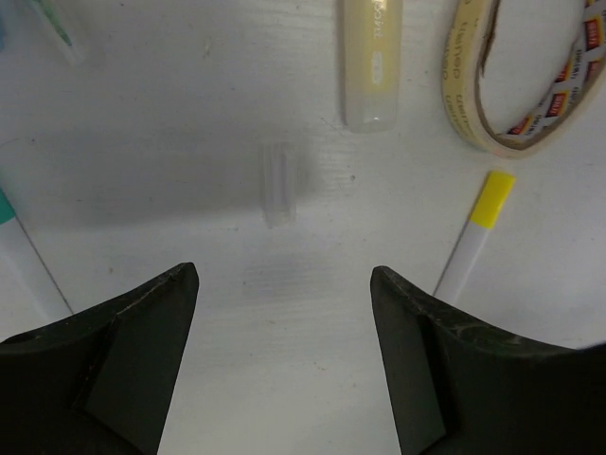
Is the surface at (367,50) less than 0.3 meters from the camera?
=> yes
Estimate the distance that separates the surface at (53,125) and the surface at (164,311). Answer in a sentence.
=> My estimate is 0.099 meters.
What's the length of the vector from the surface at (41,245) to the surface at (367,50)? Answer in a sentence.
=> That's roughly 0.174 meters.
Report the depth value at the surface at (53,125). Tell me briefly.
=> Looks like 0.154 meters.
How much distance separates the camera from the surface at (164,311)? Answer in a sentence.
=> The surface at (164,311) sits about 0.115 meters away.
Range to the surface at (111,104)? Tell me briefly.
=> Maybe 0.154 meters.
